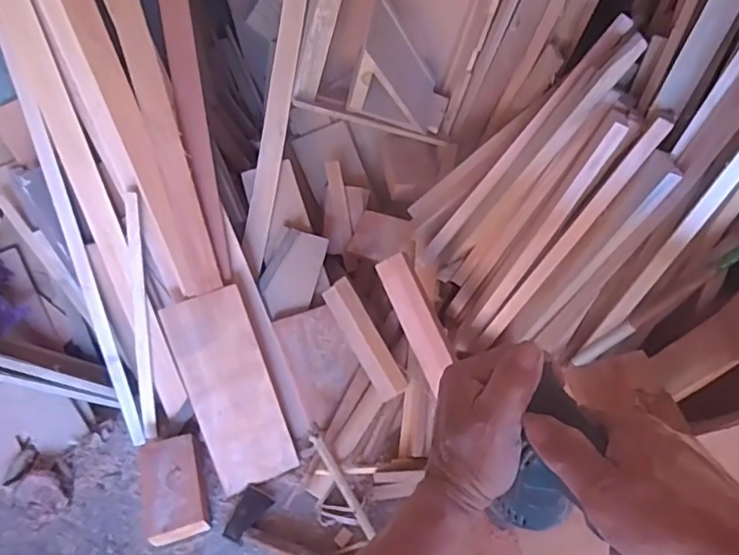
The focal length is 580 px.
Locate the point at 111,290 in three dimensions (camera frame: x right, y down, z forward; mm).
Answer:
(-593, 30, 1342)

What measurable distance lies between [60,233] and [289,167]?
558 millimetres

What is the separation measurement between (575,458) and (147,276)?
3.965 feet

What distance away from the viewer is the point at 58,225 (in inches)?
50.90

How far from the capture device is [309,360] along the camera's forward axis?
144.2 cm

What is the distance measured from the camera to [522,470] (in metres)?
0.391

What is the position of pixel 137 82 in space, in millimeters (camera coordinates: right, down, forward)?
(-484, -407, 1220)

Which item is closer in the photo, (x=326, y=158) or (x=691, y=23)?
(x=691, y=23)

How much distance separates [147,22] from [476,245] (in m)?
0.851

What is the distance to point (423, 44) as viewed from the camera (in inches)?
63.90

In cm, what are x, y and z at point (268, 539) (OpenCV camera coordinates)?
(-22.6, 58.5, 130.5)

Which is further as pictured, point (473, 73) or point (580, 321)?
point (473, 73)

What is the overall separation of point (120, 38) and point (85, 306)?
1.981 feet

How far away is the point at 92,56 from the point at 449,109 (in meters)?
0.872

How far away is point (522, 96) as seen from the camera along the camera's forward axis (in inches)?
55.10

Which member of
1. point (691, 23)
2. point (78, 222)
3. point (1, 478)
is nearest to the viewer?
point (691, 23)

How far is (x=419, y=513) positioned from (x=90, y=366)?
1275mm

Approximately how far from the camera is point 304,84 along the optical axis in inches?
57.57

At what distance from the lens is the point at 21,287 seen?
1.434m

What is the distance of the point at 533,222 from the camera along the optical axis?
122.7cm

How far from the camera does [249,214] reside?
1485mm

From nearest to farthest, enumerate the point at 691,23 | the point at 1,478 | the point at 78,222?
the point at 691,23
the point at 78,222
the point at 1,478

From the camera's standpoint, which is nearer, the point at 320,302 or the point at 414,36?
the point at 320,302
